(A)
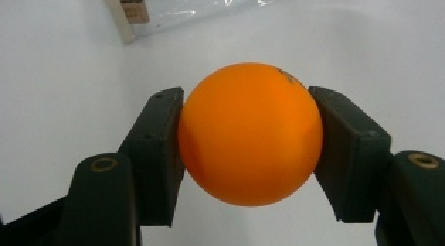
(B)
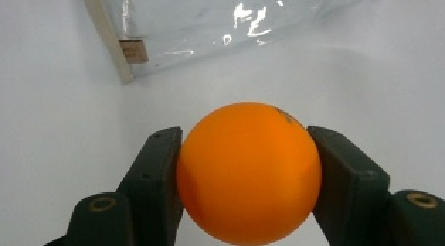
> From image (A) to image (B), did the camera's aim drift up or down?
up
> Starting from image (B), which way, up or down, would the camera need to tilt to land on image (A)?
down
